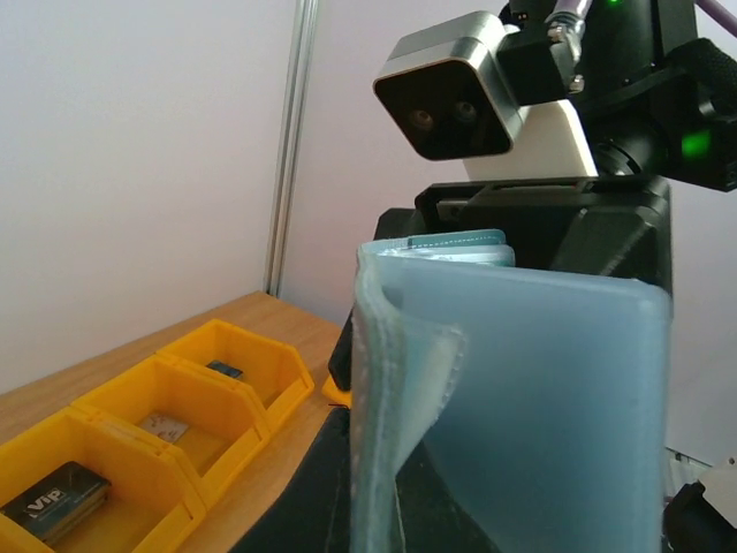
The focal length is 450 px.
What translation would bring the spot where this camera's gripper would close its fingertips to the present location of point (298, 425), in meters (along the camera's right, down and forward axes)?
(-0.090, 0.173, 0.516)

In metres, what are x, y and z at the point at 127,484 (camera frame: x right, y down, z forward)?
(-0.240, 0.214, 0.452)

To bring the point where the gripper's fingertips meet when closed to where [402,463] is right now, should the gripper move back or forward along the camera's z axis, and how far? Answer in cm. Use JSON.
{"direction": "back", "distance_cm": 2.9}

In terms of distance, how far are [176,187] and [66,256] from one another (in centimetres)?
18.8

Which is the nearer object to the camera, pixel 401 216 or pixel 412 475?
pixel 412 475

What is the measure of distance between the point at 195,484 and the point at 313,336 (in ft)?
1.362

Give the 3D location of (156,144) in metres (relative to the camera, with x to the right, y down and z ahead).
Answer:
(-0.298, -0.184, 0.640)

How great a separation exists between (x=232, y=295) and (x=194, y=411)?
364 millimetres

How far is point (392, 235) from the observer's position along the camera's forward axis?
0.621 feet

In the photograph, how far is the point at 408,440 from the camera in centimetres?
7.4

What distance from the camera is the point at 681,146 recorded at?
222mm

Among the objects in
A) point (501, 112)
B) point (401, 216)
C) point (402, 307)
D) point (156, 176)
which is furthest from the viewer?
point (156, 176)

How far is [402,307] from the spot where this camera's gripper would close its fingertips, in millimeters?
28

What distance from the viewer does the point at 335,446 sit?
73mm

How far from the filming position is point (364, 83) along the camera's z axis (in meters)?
0.787

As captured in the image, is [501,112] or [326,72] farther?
[326,72]

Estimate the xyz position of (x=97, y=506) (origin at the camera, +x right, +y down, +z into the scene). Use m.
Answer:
(-0.265, 0.231, 0.443)

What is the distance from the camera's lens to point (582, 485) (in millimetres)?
82

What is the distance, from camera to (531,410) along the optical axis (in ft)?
0.281

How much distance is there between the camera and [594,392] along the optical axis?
80mm

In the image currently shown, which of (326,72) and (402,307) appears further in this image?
(326,72)

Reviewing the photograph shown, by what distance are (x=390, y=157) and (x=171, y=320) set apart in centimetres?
47.9

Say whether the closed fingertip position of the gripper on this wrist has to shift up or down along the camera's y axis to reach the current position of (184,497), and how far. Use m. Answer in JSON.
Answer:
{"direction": "down", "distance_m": 0.177}

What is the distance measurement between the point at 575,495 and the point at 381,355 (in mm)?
45

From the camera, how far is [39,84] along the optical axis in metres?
0.491

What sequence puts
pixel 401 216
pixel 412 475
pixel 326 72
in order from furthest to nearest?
pixel 326 72
pixel 401 216
pixel 412 475

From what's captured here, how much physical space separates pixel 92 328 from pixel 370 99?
1.889ft
